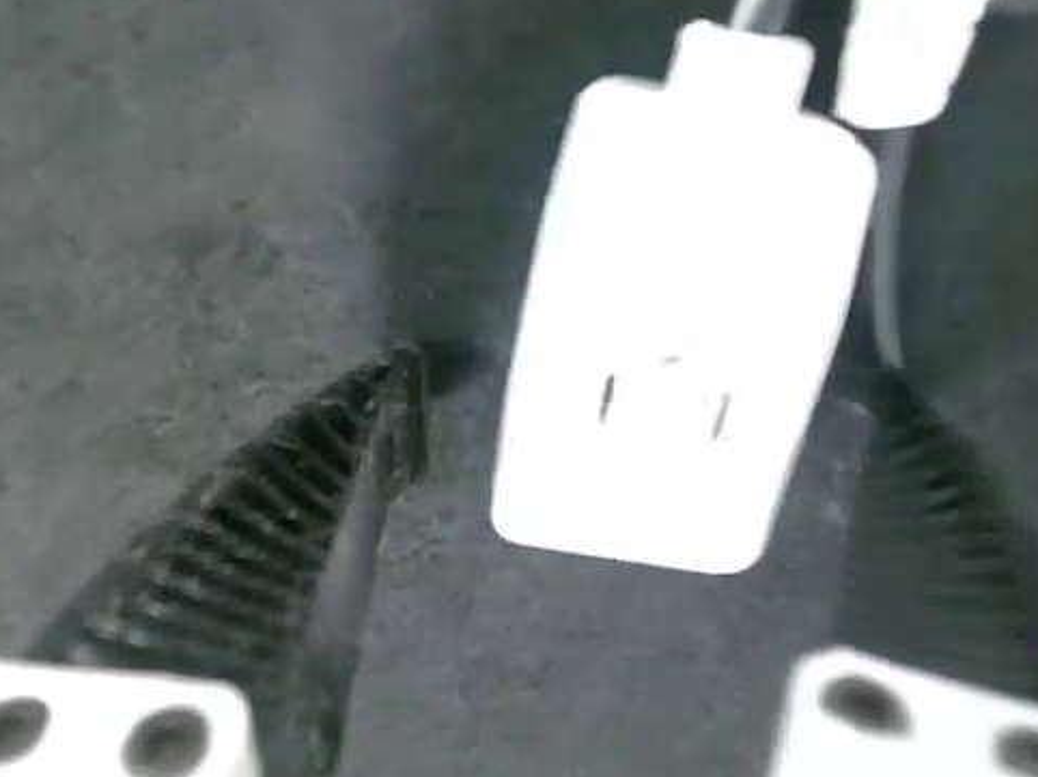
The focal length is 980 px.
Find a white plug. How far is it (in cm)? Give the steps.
Location: (683, 330)
Edge pixels: (629, 560), (746, 31)
Size in the image = sqrt((746 - 629)^2 + (560 - 31)^2) = 542 px
Actual size: about 5.6 cm
Distance = focal length * actual size / size in the image = 980 * 5.6 / 542 = 10.1 cm
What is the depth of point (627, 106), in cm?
9.1
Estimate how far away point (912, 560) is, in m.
0.091
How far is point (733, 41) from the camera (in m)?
0.089
